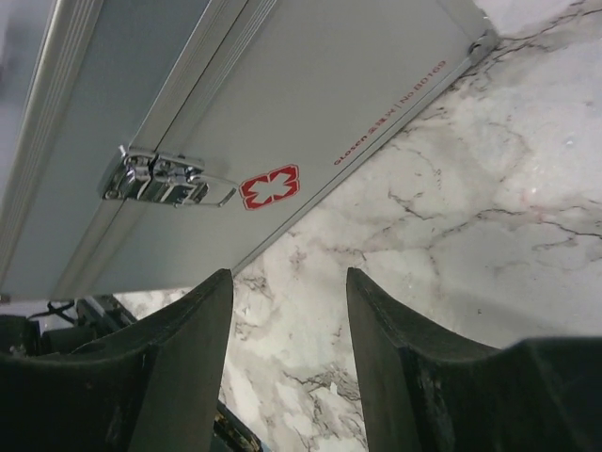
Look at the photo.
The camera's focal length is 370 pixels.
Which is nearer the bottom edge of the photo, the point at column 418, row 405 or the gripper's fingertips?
the point at column 418, row 405

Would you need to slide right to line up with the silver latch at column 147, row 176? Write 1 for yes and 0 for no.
0

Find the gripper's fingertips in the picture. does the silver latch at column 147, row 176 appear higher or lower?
higher

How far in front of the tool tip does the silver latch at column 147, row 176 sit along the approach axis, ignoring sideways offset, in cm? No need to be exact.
3 cm

